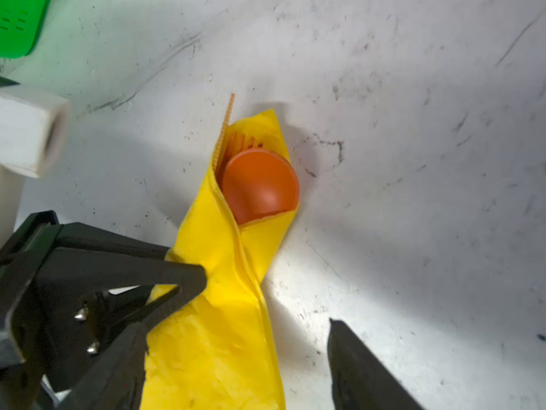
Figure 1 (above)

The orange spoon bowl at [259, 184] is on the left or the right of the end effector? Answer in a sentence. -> With respect to the fingers, the orange spoon bowl at [259, 184] is located on the right.
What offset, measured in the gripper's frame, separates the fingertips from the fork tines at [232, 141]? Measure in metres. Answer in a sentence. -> The hand-frame displacement from the fingertips to the fork tines at [232, 141] is 0.002 m to the right, 0.038 m up and 0.077 m forward.
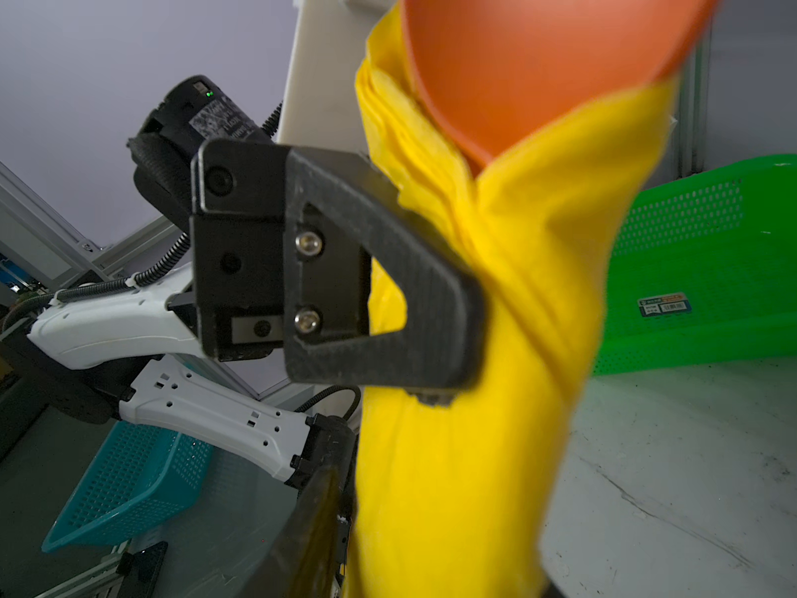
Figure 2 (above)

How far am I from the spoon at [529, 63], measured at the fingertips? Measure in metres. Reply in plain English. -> Straight-line range from the fingertips to the spoon at [529, 63]: 0.096 m.
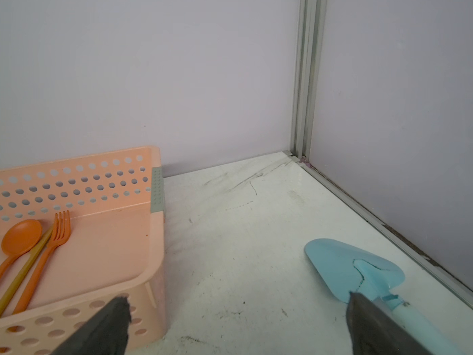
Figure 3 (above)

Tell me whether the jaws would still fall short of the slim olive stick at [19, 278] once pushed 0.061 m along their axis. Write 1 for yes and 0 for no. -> 1
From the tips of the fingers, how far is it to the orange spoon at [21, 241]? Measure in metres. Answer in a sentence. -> Measured from the fingertips, the orange spoon at [21, 241] is 0.309 m away.
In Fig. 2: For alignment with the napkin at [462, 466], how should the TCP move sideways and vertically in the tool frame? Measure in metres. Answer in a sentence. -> Centering the claw on the napkin at [462, 466] means moving it 0.012 m to the right and 0.040 m up.
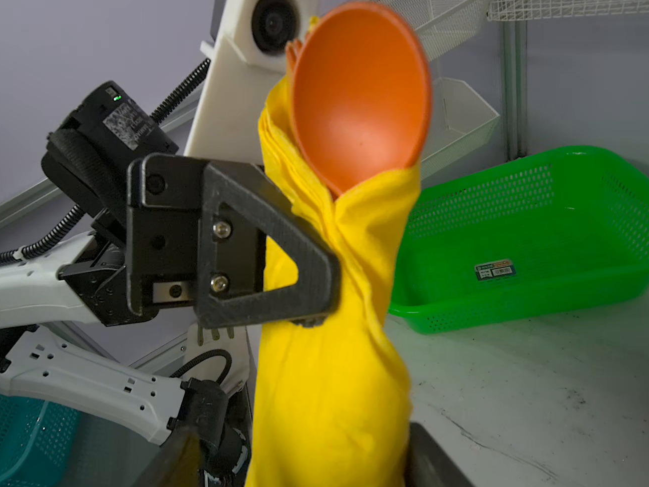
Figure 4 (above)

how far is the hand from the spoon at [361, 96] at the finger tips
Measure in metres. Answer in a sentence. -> The distance from the fingertips to the spoon at [361, 96] is 0.089 m.
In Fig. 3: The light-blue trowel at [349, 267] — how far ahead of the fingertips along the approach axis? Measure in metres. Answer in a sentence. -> The forward distance from the fingertips along the gripper's axis to the light-blue trowel at [349, 267] is 0.088 m.
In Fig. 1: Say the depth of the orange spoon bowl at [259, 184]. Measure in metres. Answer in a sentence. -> The orange spoon bowl at [259, 184] has a depth from the camera of 0.141 m.
